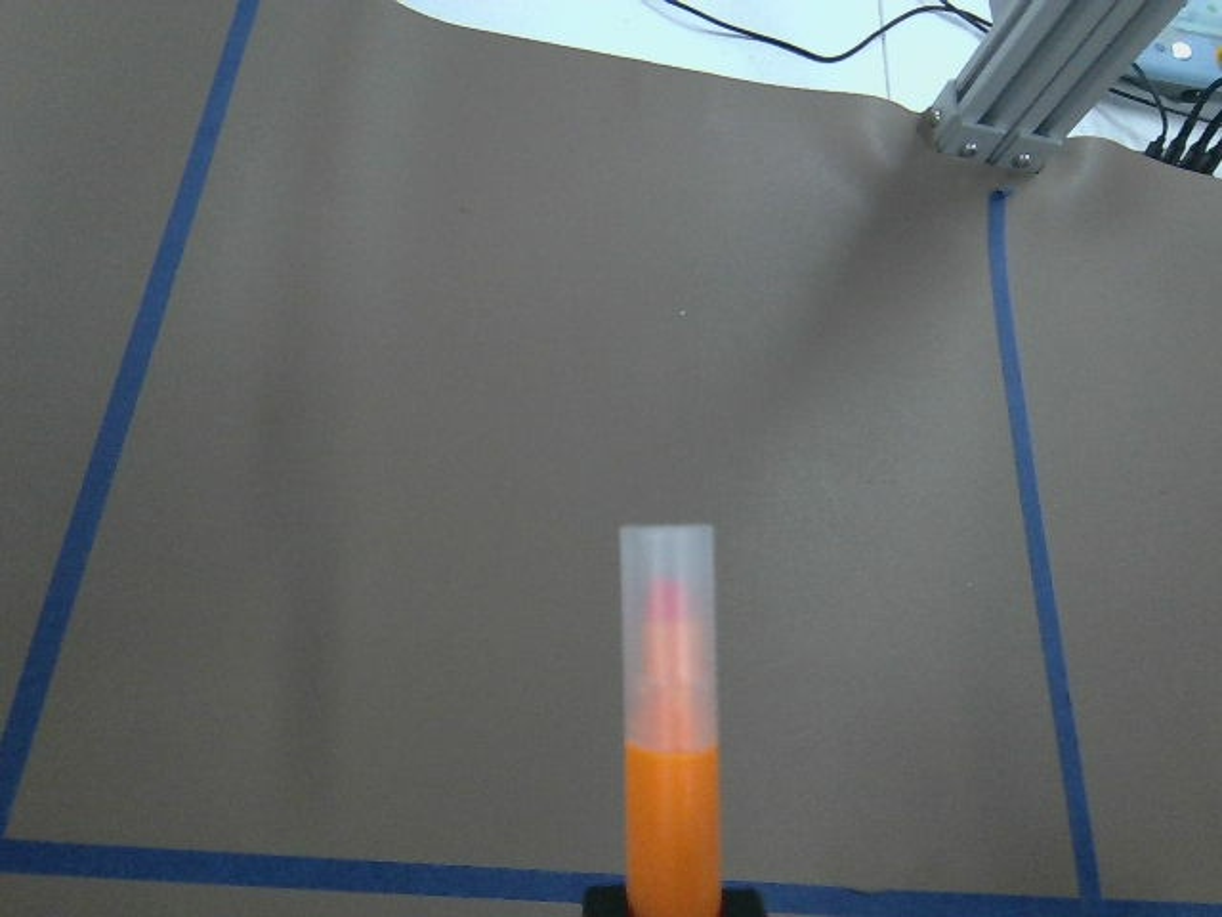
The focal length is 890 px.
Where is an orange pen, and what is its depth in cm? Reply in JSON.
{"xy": [673, 753], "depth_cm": 14.0}
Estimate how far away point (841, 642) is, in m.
0.372
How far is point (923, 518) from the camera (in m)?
0.402
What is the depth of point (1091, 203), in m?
0.498
